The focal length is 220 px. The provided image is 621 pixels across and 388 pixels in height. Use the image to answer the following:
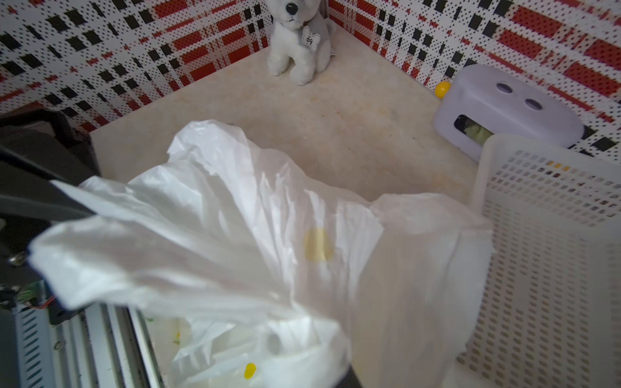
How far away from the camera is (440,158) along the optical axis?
44.7 centimetres

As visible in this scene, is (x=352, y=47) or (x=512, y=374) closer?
(x=512, y=374)

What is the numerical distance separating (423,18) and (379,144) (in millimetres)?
293

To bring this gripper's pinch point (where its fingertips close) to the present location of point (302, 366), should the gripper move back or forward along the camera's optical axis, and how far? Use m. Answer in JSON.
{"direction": "back", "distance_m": 0.034}

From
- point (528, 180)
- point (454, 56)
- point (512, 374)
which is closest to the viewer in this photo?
point (512, 374)

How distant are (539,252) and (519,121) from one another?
0.20 metres

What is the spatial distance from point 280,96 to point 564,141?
1.749 ft

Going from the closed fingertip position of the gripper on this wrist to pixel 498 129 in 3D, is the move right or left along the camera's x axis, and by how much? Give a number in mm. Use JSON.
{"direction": "right", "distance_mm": 313}

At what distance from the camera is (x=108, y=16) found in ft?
1.45

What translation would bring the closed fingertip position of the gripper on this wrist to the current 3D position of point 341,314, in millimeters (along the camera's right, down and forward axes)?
(11, -2, -4)

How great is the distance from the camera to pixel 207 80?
1.939 feet

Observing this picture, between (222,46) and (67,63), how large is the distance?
33.0 centimetres

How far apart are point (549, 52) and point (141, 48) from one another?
0.82 m

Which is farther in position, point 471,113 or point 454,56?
point 454,56

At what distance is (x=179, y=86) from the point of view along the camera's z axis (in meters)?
0.61

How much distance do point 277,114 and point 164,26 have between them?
32.5cm

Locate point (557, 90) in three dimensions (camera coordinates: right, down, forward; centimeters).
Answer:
(43.2, -16.6, 38.2)

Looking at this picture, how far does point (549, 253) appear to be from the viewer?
0.35 m

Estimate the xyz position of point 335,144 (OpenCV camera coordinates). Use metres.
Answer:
(0.050, -0.096, 0.475)

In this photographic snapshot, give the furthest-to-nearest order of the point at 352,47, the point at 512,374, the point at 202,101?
the point at 352,47, the point at 202,101, the point at 512,374

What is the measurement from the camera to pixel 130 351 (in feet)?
1.06

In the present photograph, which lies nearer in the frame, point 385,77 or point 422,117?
point 422,117

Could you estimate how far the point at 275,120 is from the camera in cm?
51.3

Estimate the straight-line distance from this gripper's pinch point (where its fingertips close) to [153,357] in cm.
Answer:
37.3

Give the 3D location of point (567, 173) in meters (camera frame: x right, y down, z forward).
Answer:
(0.387, -0.025, 0.330)

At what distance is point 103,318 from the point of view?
0.34 meters

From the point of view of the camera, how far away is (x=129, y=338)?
0.33 metres
